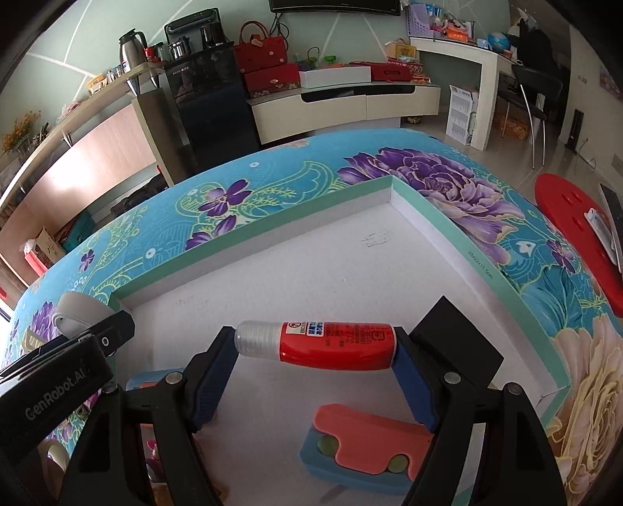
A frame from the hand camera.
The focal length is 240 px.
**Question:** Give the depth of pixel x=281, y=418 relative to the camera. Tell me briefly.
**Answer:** Looking through the camera, pixel x=281, y=418 is about 118 mm away.

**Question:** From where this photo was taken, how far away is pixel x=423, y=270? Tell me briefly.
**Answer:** Seen from the camera, pixel x=423, y=270 lies at a depth of 165 mm.

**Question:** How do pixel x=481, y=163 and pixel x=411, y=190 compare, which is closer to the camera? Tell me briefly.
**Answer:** Looking at pixel x=481, y=163 and pixel x=411, y=190, the camera sits closer to pixel x=411, y=190.

